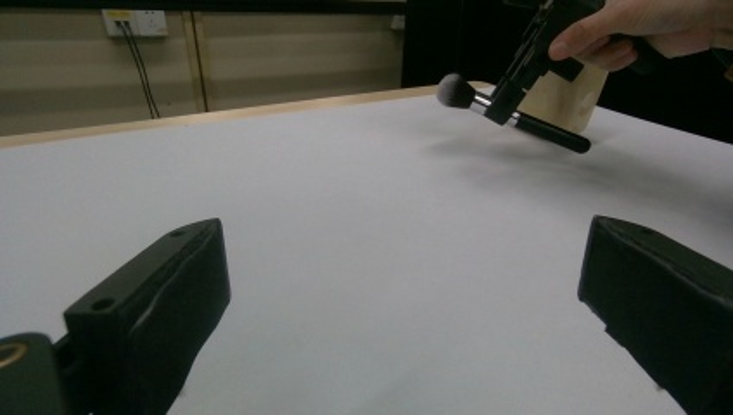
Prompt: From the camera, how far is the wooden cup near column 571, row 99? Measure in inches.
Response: 17

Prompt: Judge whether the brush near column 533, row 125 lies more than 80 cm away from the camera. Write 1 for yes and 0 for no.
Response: 0

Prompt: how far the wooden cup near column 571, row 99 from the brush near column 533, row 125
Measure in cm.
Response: 10

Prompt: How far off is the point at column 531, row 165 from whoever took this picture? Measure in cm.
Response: 40

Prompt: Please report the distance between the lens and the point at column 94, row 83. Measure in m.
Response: 1.22

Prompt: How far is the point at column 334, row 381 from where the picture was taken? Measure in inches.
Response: 7

